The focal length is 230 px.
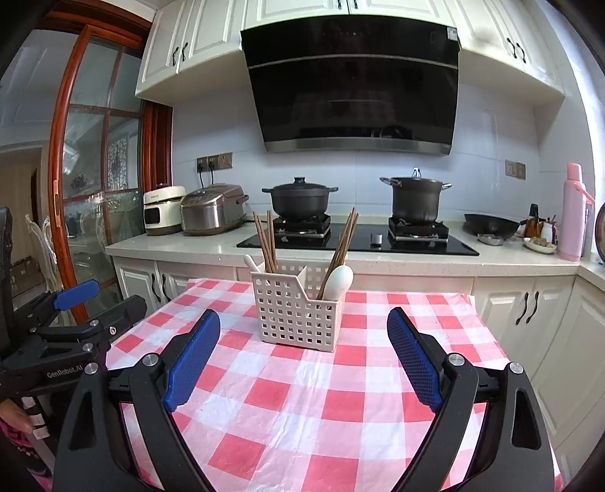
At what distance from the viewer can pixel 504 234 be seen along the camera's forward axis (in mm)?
740

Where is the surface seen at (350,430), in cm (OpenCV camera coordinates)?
(5.9, 22.9, 22.7)

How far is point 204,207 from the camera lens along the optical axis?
905mm

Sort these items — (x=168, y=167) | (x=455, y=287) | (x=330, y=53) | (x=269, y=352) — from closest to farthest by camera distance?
(x=269, y=352)
(x=455, y=287)
(x=330, y=53)
(x=168, y=167)

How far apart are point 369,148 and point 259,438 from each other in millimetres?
1098

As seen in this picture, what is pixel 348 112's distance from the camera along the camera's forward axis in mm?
868

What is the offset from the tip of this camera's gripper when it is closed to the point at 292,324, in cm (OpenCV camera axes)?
(-2.0, 9.1, 26.1)

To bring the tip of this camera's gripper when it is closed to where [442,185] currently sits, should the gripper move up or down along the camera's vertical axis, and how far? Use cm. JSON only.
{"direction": "up", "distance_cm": 27.6}

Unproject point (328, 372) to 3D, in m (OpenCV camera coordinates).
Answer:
(0.040, 0.197, 0.341)

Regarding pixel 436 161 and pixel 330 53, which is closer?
pixel 330 53

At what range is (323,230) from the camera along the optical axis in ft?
2.785

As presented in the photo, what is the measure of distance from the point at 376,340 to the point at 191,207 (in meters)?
0.866

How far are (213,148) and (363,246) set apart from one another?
1.071 m

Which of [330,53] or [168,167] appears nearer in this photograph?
[330,53]

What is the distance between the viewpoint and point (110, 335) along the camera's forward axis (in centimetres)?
10.3

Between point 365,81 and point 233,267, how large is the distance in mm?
880

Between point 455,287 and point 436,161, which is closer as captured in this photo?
point 455,287

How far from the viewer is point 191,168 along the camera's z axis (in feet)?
4.222

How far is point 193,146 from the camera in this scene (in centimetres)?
124.4

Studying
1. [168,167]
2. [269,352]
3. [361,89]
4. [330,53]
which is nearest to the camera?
[269,352]

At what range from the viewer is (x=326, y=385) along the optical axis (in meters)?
0.312

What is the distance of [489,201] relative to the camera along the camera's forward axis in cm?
95.8

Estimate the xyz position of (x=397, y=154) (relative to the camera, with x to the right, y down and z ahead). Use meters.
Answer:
(0.463, -0.475, 1.027)

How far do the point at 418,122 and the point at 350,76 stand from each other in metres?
0.354

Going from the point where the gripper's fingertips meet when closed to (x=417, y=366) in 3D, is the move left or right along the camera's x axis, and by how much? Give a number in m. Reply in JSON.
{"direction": "right", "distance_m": 0.047}

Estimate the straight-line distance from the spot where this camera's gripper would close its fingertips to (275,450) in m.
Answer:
0.218

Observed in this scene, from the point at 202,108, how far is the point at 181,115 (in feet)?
0.594
